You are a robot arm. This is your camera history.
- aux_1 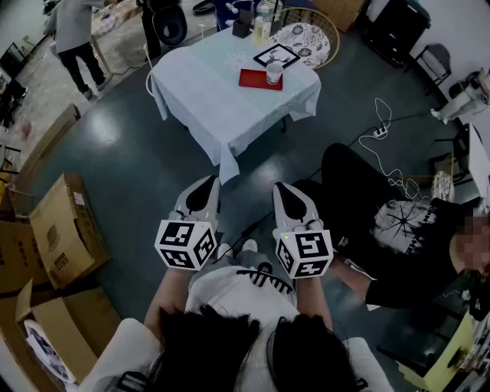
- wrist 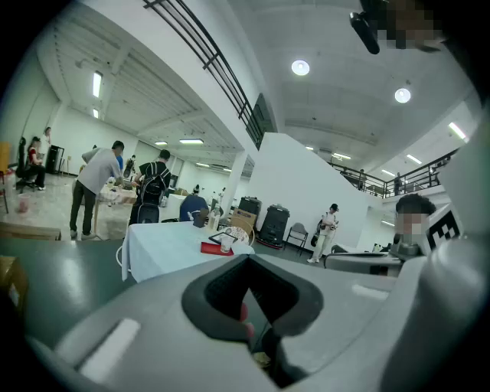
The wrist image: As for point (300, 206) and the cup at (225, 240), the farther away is point (300, 206).
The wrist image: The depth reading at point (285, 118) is 5.3 m.
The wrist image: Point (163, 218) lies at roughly 3.0 m from the camera.
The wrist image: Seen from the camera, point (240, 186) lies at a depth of 6.7 m.
